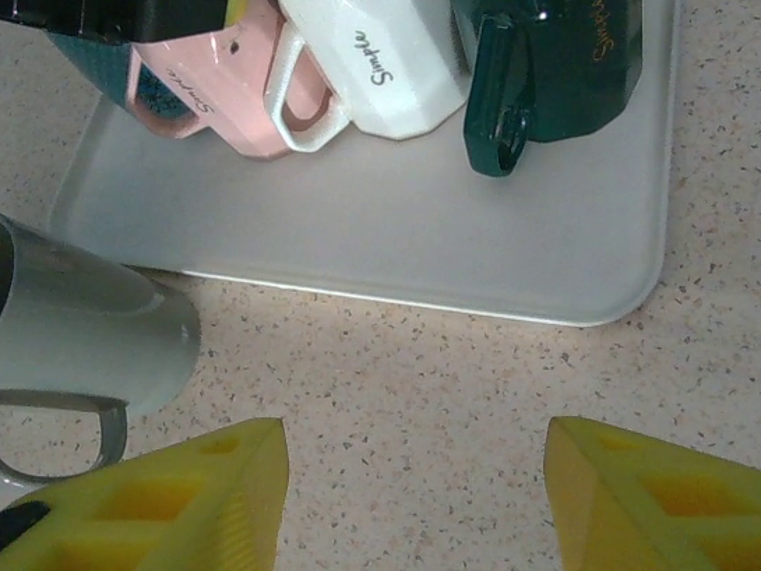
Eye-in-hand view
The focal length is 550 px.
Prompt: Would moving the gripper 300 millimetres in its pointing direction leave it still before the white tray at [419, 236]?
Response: No

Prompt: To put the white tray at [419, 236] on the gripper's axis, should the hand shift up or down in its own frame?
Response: Down

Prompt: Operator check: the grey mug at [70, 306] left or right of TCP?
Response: Left

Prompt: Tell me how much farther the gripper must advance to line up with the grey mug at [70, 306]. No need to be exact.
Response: Roughly 5 inches

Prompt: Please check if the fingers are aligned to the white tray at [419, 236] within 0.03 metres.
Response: No

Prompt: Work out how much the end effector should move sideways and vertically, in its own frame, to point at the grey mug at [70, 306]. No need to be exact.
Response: Left by 6 inches, then down by 2 inches

